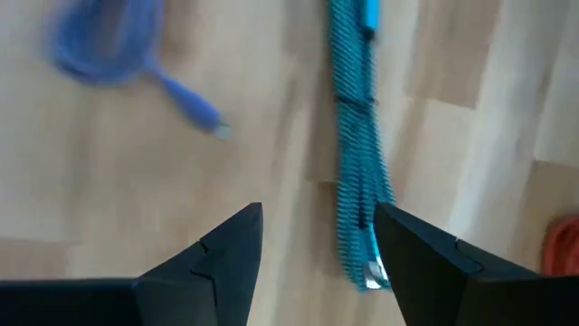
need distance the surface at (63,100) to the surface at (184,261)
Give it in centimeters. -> 9.8 centimeters
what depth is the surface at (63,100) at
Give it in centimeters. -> 11.6 centimeters
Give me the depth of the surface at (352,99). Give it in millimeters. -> 136 millimeters
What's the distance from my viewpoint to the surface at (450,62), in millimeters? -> 150 millimeters
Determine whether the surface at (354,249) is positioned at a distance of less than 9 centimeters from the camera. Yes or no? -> No
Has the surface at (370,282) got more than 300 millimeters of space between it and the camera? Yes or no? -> No
